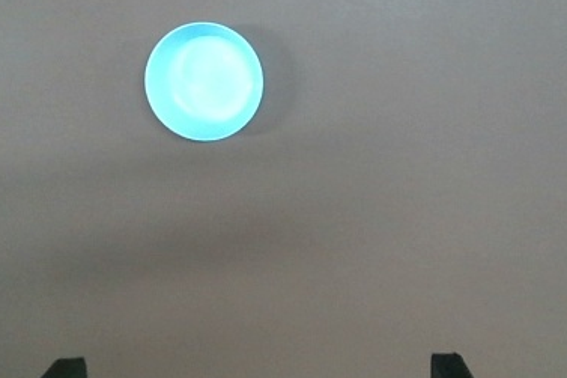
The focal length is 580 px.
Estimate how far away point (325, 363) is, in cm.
68.4
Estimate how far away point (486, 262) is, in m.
0.660
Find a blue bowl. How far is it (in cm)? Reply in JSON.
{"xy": [202, 74], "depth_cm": 62.9}
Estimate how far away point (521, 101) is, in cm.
62.9
